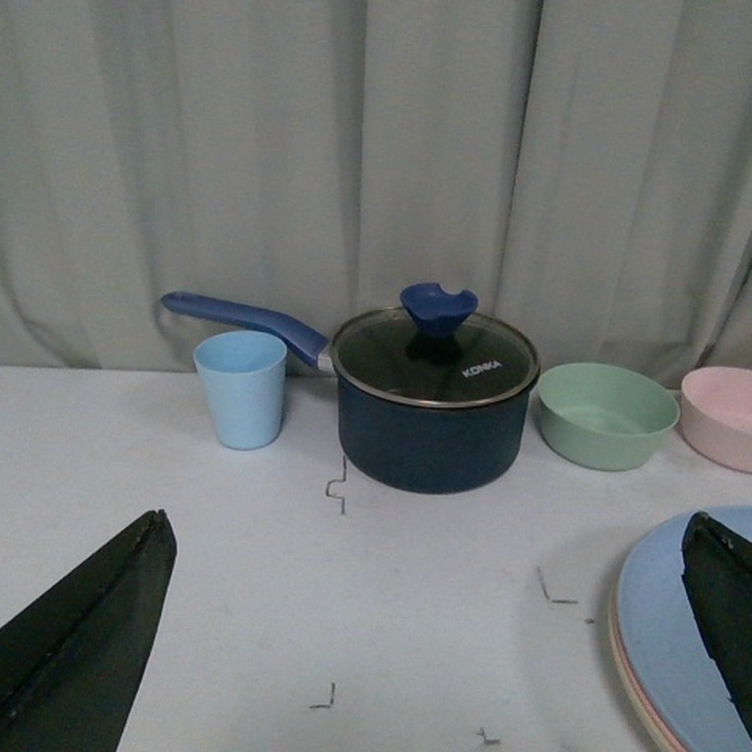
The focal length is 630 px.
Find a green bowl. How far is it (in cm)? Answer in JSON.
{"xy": [607, 415], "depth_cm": 59.3}
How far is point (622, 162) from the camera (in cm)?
49.7
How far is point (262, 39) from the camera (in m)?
0.459
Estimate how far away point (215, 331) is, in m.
0.608
